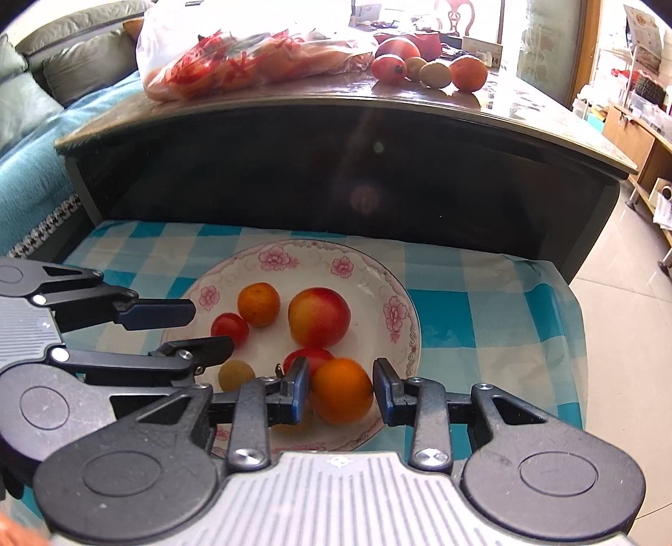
Estimate the distance that separates the spot at pixel (250, 180) and the spot at pixel (209, 154). Answer in inches. Roughly is fine. -> ~2 inches
How much depth separates the spot at pixel (100, 300) from the spot at pixel (209, 154)? Answer in inches. Roughly is fine. -> ~5 inches
Tell me if the spot at pixel (321, 108) is beyond 10 inches from the camera. -> no
Using depth, how far is the spot at pixel (100, 300) from the spot at pixel (247, 445)? Answer in inches. Roughly is fine. -> ~5 inches
The spot at pixel (321, 108) is how far from the spot at pixel (177, 48)? Answer in inches. Roughly is fine. -> ~7 inches
In terms of distance from the camera, does the spot at pixel (250, 180) exceed the spot at pixel (247, 445)? -> yes
